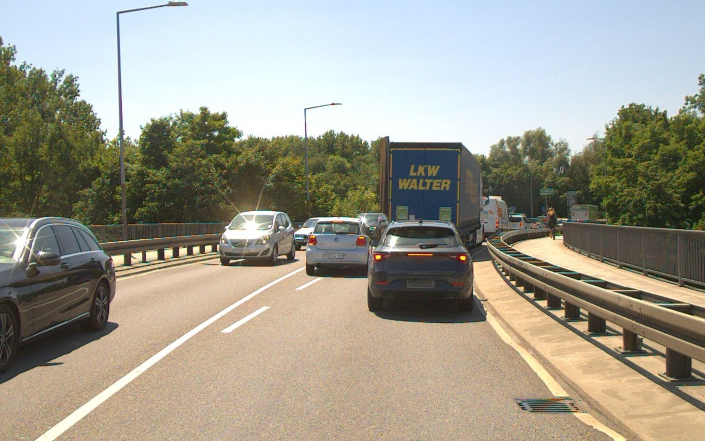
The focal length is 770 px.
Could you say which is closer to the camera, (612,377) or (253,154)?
(612,377)

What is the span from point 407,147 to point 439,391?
21037 millimetres

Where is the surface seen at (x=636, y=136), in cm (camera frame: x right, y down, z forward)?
(2514, -701, 6767)

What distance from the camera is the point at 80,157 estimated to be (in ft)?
203

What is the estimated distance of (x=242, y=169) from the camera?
168 ft

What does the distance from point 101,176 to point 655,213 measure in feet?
141

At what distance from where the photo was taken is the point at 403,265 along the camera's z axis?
1168 cm

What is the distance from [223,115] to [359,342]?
4764 cm

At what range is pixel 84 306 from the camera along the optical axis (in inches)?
371

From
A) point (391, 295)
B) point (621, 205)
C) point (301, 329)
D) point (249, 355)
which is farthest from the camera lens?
point (621, 205)

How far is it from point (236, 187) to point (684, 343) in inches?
1837

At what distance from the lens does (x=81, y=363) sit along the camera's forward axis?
8047mm

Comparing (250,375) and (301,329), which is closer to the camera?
(250,375)

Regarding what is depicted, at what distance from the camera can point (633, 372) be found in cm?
712

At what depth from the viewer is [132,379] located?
23.7 ft

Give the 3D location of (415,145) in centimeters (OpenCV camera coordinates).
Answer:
(225, -258, 2739)

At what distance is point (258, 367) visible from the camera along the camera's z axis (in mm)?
7919

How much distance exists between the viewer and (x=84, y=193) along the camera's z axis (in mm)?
56120

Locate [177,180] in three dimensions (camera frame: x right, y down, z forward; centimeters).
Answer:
(-1093, -237, 4770)

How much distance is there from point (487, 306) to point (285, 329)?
4.23m

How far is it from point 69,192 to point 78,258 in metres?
54.5

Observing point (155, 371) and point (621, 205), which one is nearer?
point (155, 371)

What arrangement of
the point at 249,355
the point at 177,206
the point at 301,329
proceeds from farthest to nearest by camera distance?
the point at 177,206 > the point at 301,329 > the point at 249,355
